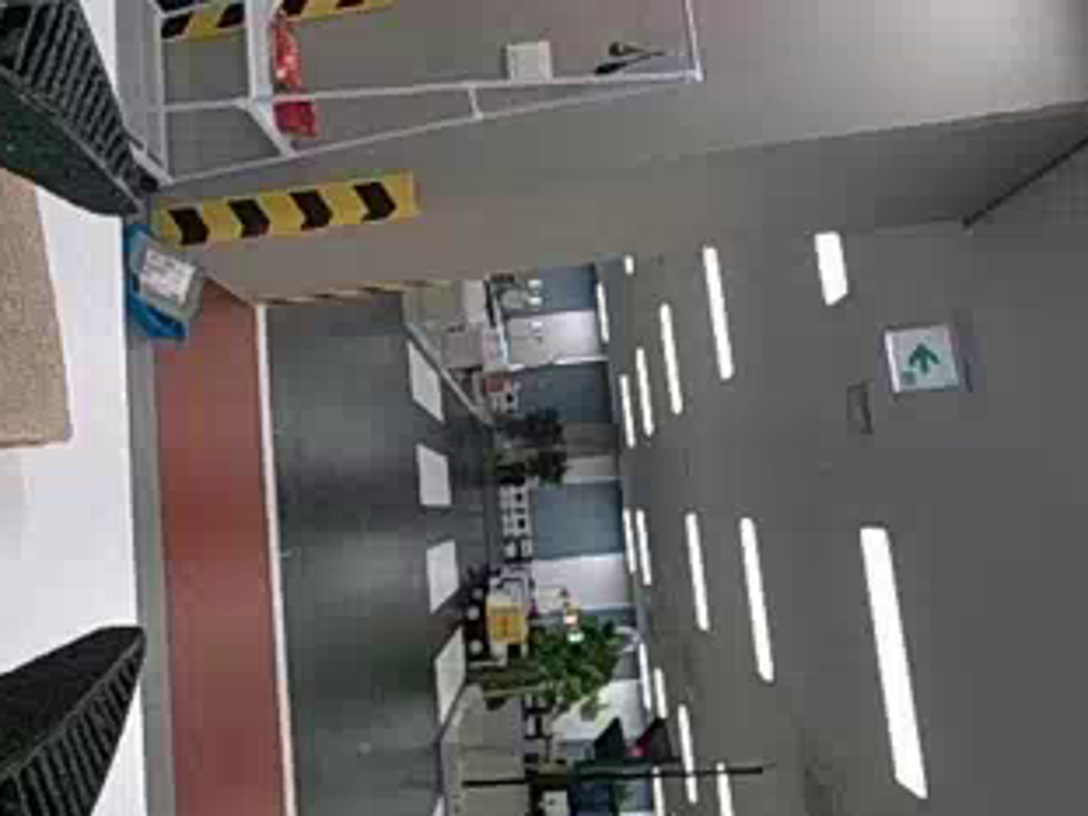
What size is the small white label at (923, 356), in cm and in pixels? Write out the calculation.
Physical size ≈ 23.7 cm
Endpoints: (923, 327), (923, 390)
Size in the image = 390 − 327 = 63 px
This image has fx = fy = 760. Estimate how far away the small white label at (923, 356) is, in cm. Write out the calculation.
Depth = focal length × physical size ÷ size in the image = 760 × 23.7 ÷ 63 = 285.9 cm
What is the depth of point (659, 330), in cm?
951.7
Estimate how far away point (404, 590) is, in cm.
572.2
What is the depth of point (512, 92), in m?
2.149
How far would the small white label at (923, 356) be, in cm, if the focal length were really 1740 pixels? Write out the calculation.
Depth = focal length × physical size ÷ size in the image = 1740 × 23.7 ÷ 63 = 654.6 cm
